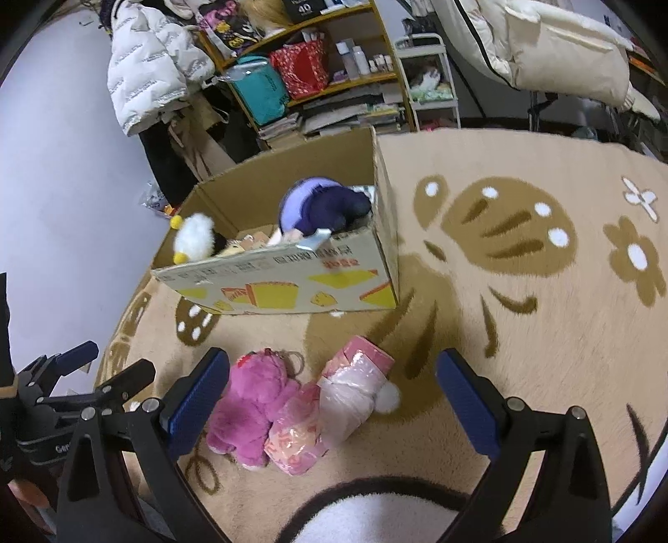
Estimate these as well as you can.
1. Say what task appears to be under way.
The gripper seems to be moving soft toys into or out of a cardboard box.
2. Is point 140,110 located more distant from the camera compared to point 348,353? Write 1 for yes and 0 for no.
1
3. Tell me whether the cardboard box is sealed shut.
No, it's open.
4. Point 498,90 or point 179,391, which one's closer?
point 179,391
5. Is it the box at 292,284 or point 330,418 that's closer to the camera?
point 330,418
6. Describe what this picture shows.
Black gripper jaws with blue pads reach over a beige patterned blanket holding an open cardboard box of plush toys, with a pink plush and a pink-and-white wrapped item in front of it and cluttered shelves behind.
